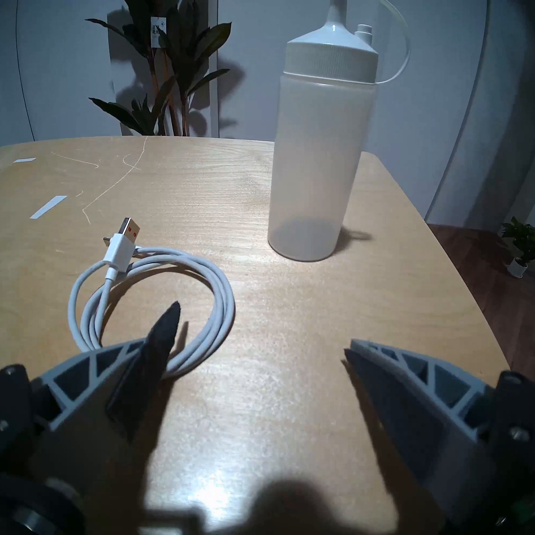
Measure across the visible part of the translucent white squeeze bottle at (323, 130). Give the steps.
Physical size ≈ 4.8 cm
Edge pixels: (277, 126), (367, 134)
Size in the image = √((367 − 277)² + (134 − 126)²) = 90 px
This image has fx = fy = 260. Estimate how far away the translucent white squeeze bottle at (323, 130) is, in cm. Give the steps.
Depth = focal length × physical size ÷ size in the image = 260 × 4.8 ÷ 90 = 13.9 cm
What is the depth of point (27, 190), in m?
0.255
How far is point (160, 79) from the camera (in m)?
1.093
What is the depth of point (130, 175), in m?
0.281
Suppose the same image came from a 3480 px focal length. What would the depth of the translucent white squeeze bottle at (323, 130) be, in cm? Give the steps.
Depth = focal length × physical size ÷ size in the image = 3480 × 4.8 ÷ 90 = 185.6 cm
